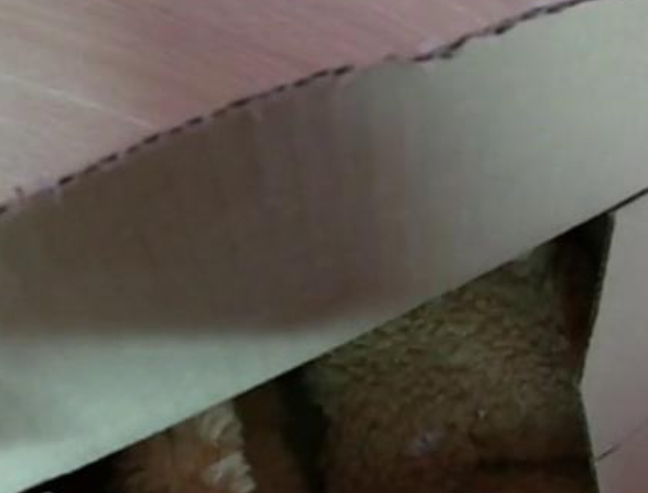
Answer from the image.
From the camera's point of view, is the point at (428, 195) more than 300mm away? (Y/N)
N.
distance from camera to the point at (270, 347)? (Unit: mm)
122mm.
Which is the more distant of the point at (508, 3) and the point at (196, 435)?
The point at (508, 3).
